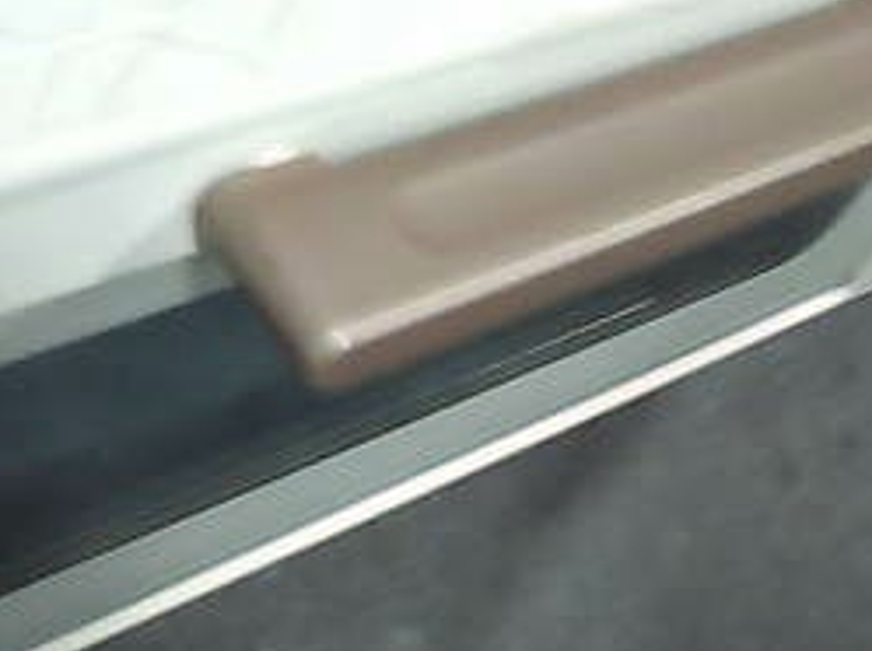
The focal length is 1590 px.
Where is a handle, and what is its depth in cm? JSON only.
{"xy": [383, 260], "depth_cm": 19.1}
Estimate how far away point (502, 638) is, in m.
0.388
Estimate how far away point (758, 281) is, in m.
0.387
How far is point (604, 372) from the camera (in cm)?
37.8
